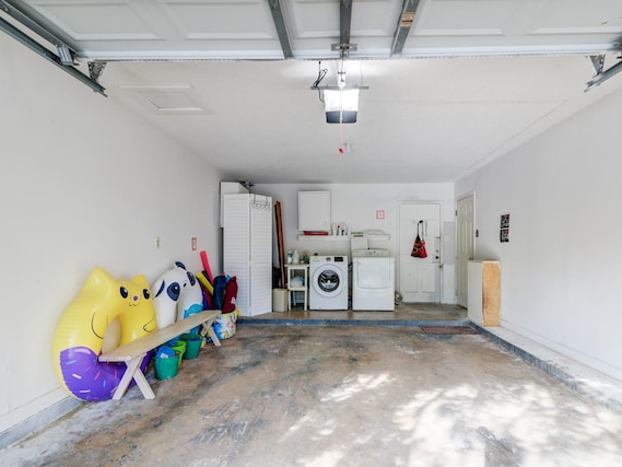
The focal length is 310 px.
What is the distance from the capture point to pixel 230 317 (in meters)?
4.07

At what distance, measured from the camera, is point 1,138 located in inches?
72.2

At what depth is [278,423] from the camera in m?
2.09

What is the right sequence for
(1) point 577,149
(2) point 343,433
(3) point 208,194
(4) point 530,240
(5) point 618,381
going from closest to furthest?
(2) point 343,433
(5) point 618,381
(1) point 577,149
(4) point 530,240
(3) point 208,194

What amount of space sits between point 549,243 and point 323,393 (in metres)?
2.74

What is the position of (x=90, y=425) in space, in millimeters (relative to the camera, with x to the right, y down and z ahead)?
(-1434, 1254, 2083)

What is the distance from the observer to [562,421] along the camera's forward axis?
2026 mm

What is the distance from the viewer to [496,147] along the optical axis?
373 centimetres

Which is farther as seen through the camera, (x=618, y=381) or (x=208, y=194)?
(x=208, y=194)

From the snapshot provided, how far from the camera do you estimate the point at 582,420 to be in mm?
2030

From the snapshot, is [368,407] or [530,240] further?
[530,240]

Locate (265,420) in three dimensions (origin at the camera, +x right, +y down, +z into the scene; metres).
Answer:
(-0.31, 1.27, 2.13)

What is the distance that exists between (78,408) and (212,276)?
2403 millimetres

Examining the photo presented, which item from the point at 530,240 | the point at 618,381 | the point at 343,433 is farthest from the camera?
the point at 530,240

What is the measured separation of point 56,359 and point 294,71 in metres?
2.46

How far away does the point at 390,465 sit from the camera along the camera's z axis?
65.4 inches

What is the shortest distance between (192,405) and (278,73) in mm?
2483

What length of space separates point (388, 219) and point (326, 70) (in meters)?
4.18

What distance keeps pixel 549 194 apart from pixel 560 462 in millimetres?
2496

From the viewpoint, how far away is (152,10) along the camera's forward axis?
1.37 m

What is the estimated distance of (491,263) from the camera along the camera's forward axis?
13.5 feet

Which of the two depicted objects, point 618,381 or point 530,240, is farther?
point 530,240

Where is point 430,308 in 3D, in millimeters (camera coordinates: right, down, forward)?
(2072, 1306, 5325)
